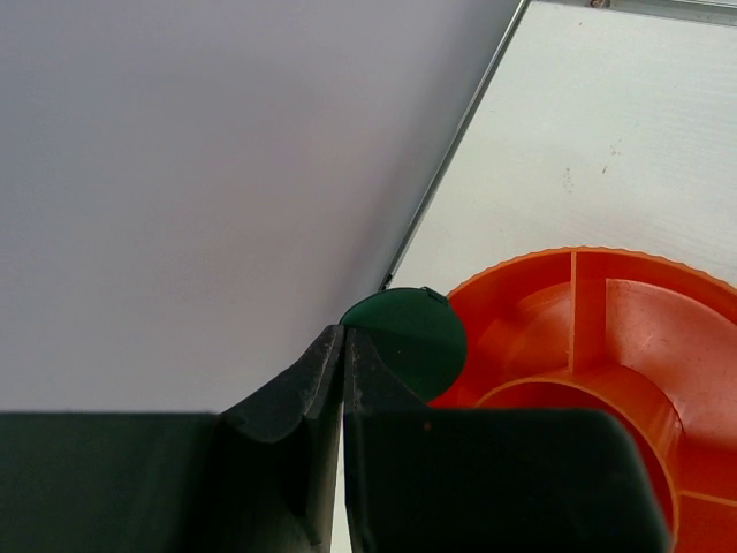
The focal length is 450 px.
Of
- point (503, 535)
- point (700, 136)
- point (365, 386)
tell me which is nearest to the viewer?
point (503, 535)

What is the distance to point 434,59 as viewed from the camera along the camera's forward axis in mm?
284

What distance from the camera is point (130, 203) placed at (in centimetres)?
19.3

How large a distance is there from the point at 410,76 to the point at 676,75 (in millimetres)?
141

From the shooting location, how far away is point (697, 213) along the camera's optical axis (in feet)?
0.699

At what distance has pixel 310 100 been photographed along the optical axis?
23.4cm

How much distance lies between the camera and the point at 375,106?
268 mm

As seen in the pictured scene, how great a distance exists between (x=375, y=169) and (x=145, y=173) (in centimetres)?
14.6

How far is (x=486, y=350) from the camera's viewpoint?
196 mm

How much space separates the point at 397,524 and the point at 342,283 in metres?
0.295

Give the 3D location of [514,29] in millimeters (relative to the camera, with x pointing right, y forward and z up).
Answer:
(99, 294, 168)

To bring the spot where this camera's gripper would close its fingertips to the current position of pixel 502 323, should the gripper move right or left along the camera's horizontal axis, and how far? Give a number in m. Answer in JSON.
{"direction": "right", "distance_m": 0.066}

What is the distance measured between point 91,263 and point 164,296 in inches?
1.59

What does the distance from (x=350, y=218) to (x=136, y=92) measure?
0.494 feet

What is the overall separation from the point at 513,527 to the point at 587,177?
0.832 feet

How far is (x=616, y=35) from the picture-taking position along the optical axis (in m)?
0.243

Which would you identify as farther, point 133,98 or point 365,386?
point 133,98

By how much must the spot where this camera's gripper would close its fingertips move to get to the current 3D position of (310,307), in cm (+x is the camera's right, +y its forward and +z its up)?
(-3.1, 16.2, 0.1)

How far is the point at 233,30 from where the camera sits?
0.189 metres

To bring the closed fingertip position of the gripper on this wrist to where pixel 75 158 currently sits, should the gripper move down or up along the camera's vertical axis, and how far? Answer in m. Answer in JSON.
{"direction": "up", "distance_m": 0.065}

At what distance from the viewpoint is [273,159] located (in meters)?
0.235

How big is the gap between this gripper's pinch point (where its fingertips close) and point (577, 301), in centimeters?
8.4

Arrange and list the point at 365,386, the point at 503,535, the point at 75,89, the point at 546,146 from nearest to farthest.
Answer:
the point at 503,535 → the point at 365,386 → the point at 75,89 → the point at 546,146

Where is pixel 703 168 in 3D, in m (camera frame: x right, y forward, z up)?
(0.163, 0.214, 0.055)

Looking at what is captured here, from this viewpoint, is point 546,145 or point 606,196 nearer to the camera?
point 606,196

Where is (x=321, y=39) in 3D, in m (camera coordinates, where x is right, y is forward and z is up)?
(-0.021, 0.221, 0.120)

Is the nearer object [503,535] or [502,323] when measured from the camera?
[503,535]
